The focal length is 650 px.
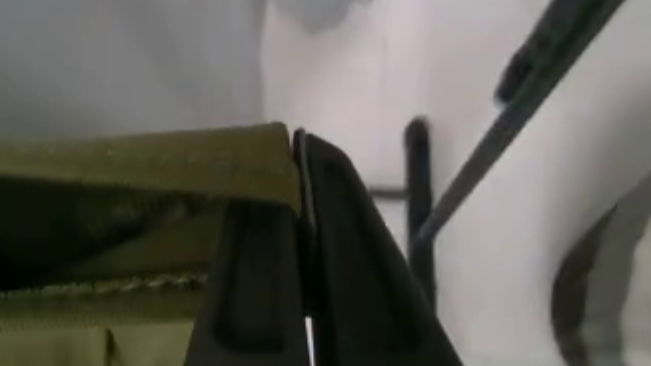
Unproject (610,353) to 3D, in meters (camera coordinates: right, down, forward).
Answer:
(0.304, 0.182, 0.743)

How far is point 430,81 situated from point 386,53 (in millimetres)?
92

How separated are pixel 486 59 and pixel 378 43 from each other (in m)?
0.186

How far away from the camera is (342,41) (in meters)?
1.164

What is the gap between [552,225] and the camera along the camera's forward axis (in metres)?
1.057

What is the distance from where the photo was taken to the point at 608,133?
1.123m

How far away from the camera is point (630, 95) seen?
115.2 cm

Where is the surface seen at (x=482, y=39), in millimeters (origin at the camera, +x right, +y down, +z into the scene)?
(272, -255, 1175)

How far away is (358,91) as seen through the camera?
113.0cm

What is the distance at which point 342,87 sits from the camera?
1131 mm

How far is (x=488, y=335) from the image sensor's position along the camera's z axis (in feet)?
3.244

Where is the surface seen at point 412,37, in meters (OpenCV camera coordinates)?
(0.152, -0.261, 1.174)

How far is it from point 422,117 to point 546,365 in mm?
424

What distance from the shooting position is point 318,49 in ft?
3.797

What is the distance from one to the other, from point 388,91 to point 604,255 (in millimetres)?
449

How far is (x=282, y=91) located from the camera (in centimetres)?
112.3

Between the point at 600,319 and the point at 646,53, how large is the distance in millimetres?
608

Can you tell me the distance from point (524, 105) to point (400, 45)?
2.020 feet
